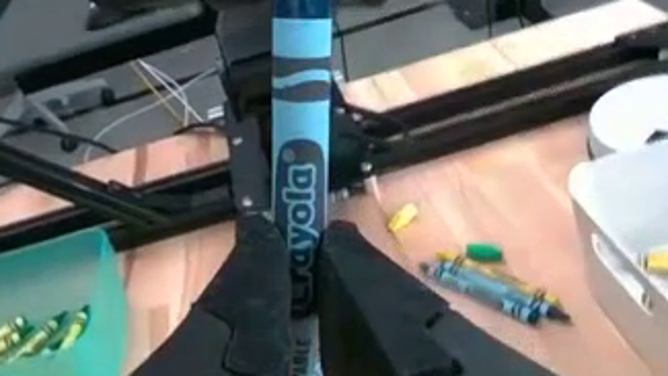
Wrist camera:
Compare the depth of the blue crayon at pixel (299, 120) and the surface at (414, 346). Which is farther?
blue crayon at pixel (299, 120)

Give me the depth of the surface at (660, 194). (in inches) Just the number.
17.4

Estimate the depth separation of the surface at (138, 188) relative to the surface at (350, 239). (in inches) Just the number.
20.9

Give me the range from the camera to the surface at (430, 25). (in inches) Just the number.
107.4

Give me the range from the camera to the surface at (319, 77). (in inches) Just the number.
3.9

From this vantage point, how far off is the surface at (632, 89)? (in inches) Just the number.
22.3

